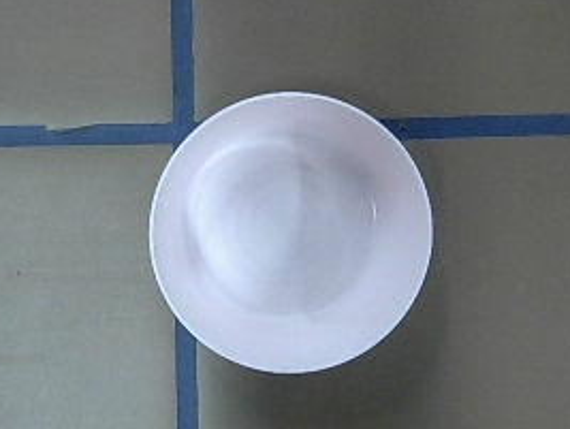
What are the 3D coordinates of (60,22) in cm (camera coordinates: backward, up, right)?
(-45.3, 8.9, -10.4)

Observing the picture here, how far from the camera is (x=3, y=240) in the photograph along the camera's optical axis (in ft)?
1.507

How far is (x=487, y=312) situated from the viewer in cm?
47.5

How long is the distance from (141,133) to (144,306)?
0.082 m

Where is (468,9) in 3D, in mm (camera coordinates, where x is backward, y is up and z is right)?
(-464, 95, 84)

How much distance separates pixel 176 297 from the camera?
0.450 m

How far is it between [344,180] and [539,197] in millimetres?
91

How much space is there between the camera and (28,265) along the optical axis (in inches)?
18.15

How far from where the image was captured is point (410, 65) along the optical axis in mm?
465

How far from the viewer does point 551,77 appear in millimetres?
469

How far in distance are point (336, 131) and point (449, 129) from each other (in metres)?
0.053

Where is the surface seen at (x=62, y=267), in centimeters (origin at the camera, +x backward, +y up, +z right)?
(-46.2, -2.5, -10.5)

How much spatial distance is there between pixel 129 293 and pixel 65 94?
98mm

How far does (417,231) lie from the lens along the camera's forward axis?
46.2 cm

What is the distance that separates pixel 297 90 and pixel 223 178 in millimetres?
54

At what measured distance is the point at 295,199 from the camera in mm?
463

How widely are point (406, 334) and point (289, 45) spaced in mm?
146

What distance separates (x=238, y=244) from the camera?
1.513 ft
